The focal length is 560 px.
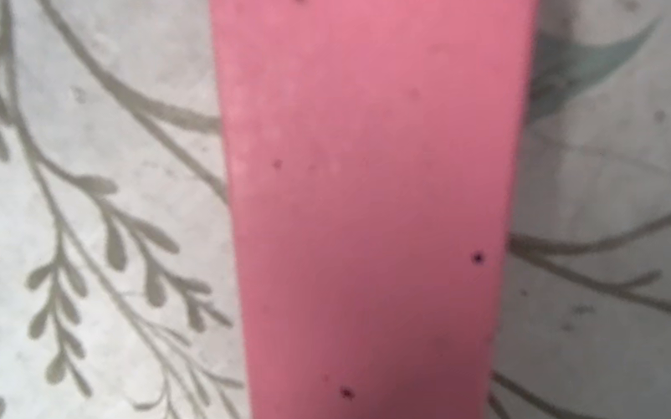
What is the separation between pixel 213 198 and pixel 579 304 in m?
0.050

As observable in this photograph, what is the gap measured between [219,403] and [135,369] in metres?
0.014

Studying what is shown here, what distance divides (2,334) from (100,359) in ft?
0.053

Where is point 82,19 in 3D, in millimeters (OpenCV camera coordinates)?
(-30, -21, 69)

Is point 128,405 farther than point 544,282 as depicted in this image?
Yes

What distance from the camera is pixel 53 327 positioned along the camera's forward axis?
0.090 m

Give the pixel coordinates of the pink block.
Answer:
(367,190)

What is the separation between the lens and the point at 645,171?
6.4 centimetres

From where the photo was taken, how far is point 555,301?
0.239ft

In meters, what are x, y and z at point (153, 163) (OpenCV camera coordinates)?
(-0.023, -0.006, 0.075)

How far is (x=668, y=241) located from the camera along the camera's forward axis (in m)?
0.067

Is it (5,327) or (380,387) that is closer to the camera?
(380,387)

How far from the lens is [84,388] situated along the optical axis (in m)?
0.095

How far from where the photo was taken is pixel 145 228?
0.079 metres

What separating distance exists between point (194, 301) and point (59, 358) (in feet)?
0.088

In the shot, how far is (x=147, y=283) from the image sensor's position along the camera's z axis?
0.273ft

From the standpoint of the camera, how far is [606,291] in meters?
0.071
